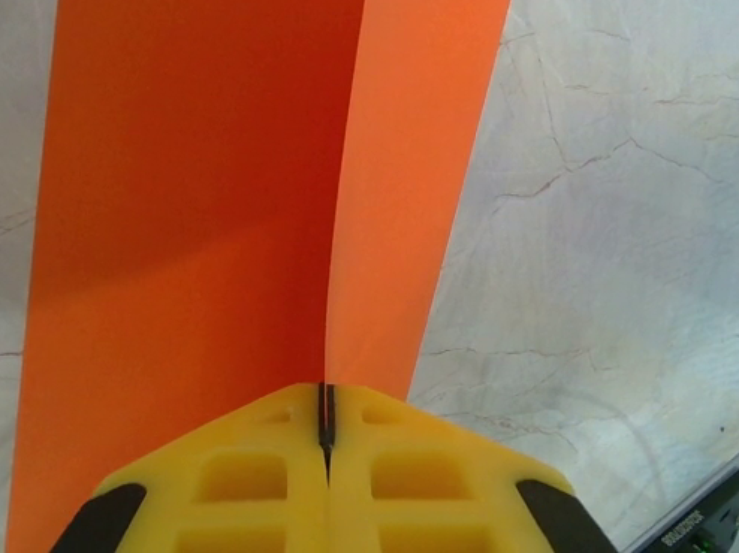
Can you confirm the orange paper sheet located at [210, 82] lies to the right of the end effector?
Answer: No
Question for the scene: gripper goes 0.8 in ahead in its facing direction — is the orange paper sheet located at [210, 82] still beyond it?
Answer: Yes
